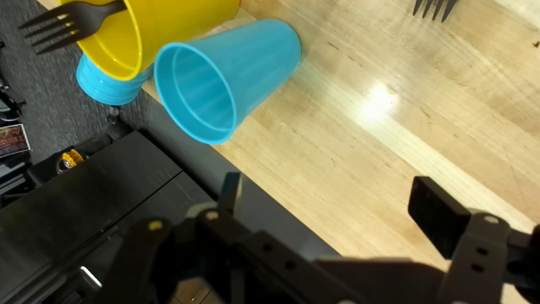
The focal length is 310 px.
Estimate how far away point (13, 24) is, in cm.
276.7
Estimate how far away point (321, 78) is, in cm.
28.7
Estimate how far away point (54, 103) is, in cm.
316.9
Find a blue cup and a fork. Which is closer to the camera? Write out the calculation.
Blue cup: at (222, 71), depth ≈ 18.9 cm
Fork: at (85, 15), depth ≈ 23.5 cm
Compare the depths: 18.9 < 23.5
Closer: blue cup
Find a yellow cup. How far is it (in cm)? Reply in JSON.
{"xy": [158, 22], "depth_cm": 21.3}
